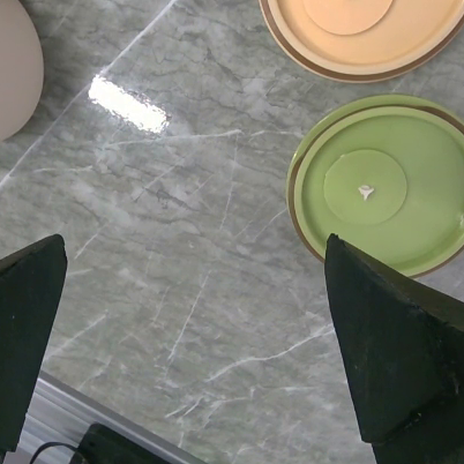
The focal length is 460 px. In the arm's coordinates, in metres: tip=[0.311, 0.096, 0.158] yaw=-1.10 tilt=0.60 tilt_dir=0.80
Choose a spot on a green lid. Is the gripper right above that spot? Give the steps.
Green lid: at (390, 177)
Going straight down, the gripper lands at: (253, 150)
Error right in the picture: about 0.081 m
Error up in the picture: about -0.010 m
Picture right, in the arm's axes = (cos(yaw), sin(yaw)) = (cos(-1.10), sin(-1.10)) = (0.454, -0.891)
Picture up, in the arm's axes = (-sin(yaw), cos(yaw)) = (0.891, 0.454)
Move = error right * picture right + error up * picture up = 0.081 * (0.454, -0.891) + (-0.010) * (0.891, 0.454) = (0.028, -0.077) m
Goal = tip + move = (0.311, 0.096) + (0.028, -0.077) = (0.339, 0.019) m
Distance to move = sqrt(0.028^2 + (-0.077)^2) = 0.082 m
Lined up (within 0.02 m)? 0.082 >= 0.02, so no
